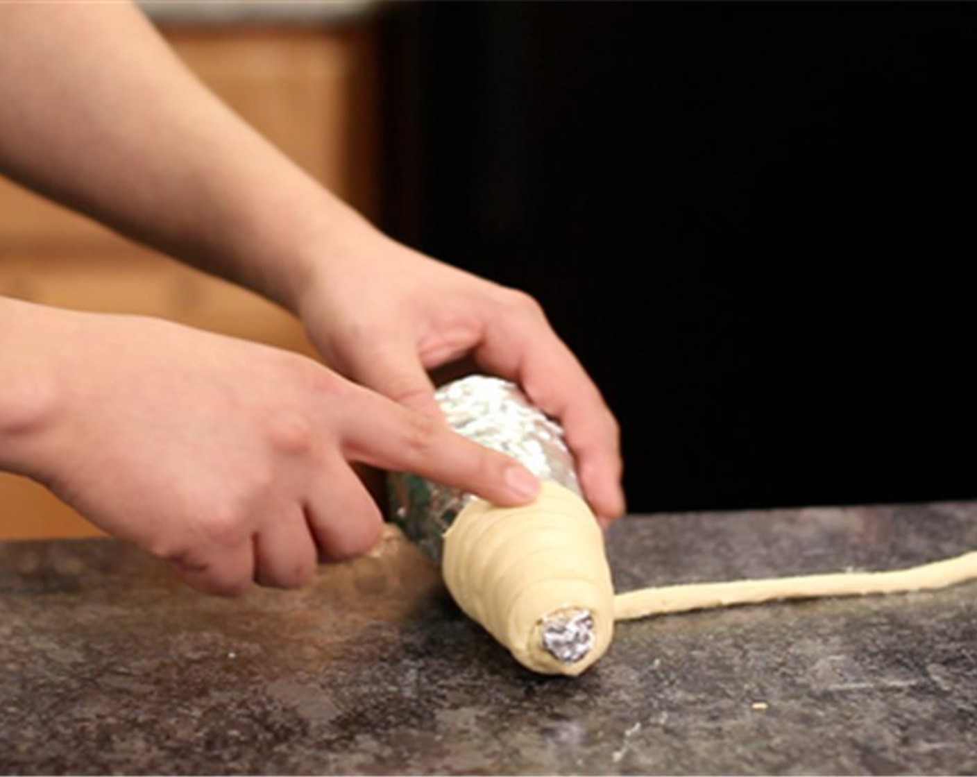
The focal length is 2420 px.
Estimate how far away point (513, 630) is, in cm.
91.4
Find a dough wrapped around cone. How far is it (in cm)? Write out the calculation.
Position in the image: (533, 578)
Edges: (474, 501), (596, 659)
Apparent span = sqrt((596 - 474)**2 + (659 - 501)**2) = 200 px
Real span ~ 7.7 cm
Depth = focal length * real span / apparent span = 2420 * 7.7 / 200 = 93.2 cm
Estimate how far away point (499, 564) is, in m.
0.935
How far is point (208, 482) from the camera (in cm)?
87.4
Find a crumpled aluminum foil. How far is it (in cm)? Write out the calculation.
Position in the image: (508, 436)
Edges: (459, 379), (561, 661)
Apparent span = sqrt((561 - 459)**2 + (661 - 379)**2) = 300 px
Real span ~ 12.5 cm
Depth = focal length * real span / apparent span = 2420 * 12.5 / 300 = 100.8 cm
